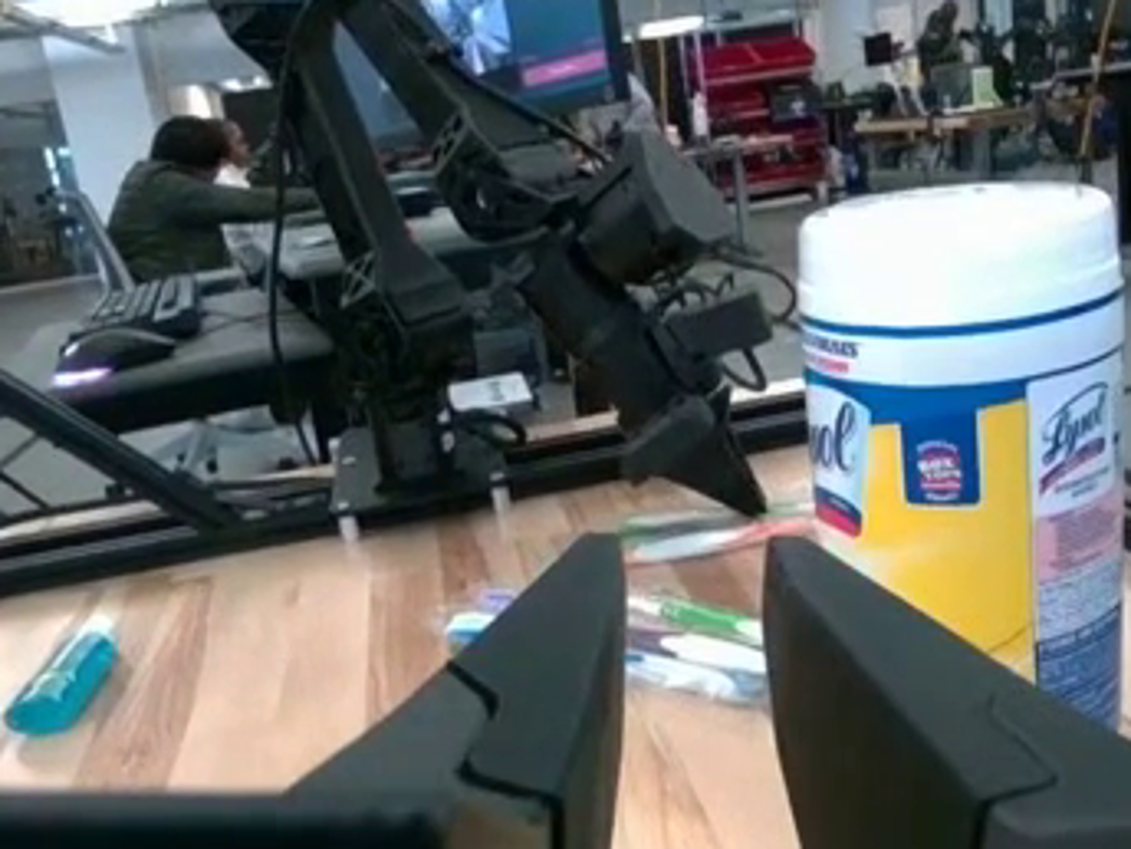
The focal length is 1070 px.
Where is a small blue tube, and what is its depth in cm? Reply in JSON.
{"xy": [54, 699], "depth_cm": 53.6}
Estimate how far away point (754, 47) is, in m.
5.29
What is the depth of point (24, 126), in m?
4.87
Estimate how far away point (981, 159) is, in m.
5.31
